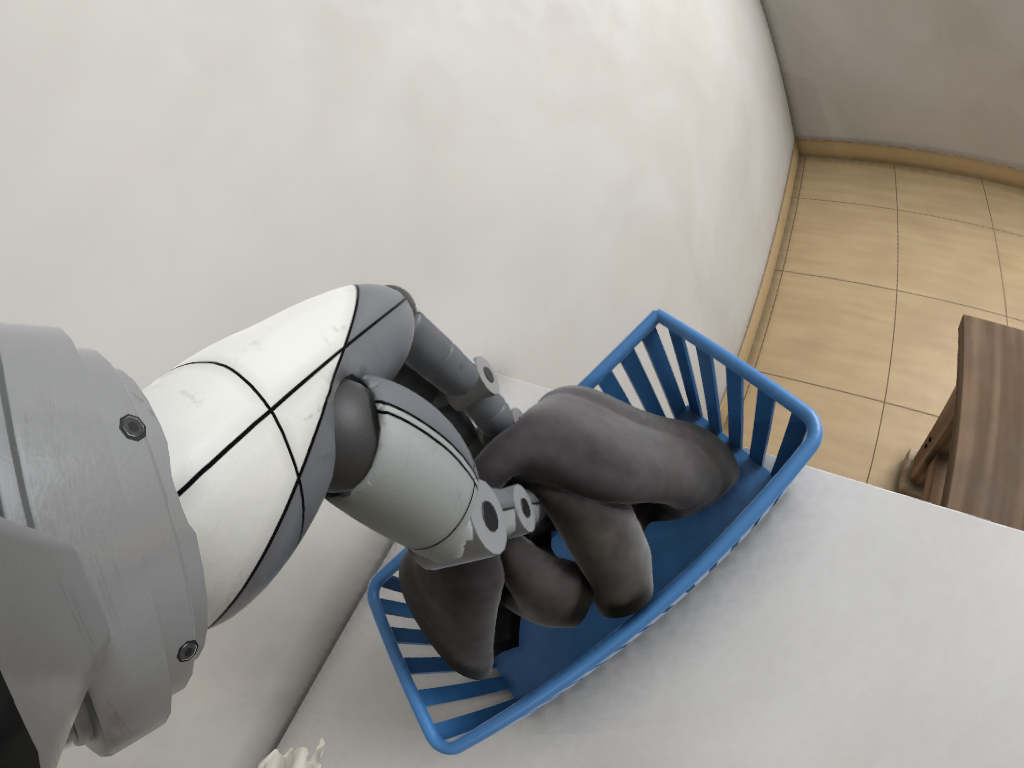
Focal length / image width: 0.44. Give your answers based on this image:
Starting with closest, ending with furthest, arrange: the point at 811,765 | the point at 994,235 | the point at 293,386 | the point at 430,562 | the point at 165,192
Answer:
1. the point at 293,386
2. the point at 430,562
3. the point at 811,765
4. the point at 165,192
5. the point at 994,235

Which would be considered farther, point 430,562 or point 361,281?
point 361,281

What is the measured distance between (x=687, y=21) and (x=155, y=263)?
0.886 m

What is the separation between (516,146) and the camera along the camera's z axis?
15.45 inches

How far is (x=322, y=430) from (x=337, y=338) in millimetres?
24

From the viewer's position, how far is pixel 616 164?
512 millimetres

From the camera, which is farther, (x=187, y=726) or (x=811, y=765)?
(x=187, y=726)

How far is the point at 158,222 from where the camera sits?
20.2 centimetres

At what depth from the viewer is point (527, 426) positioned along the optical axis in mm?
173

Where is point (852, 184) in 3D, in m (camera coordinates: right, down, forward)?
(1.211, -0.709, 1.158)

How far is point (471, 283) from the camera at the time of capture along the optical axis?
39.5 cm

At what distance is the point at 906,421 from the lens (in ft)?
2.545

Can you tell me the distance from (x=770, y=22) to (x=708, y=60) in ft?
2.534

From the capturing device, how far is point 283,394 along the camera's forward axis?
0.220 feet

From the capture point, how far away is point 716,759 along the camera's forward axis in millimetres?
172

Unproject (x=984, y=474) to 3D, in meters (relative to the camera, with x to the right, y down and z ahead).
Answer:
(0.572, 0.110, 0.316)

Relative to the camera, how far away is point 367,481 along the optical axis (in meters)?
0.084

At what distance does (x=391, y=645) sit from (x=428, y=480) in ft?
0.634

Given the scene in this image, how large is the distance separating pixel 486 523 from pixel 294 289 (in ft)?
0.796

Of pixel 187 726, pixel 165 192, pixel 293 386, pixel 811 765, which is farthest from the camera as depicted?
pixel 187 726

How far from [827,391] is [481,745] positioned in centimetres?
109.5

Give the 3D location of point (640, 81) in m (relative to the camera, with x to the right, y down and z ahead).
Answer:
(0.182, -0.428, 0.516)
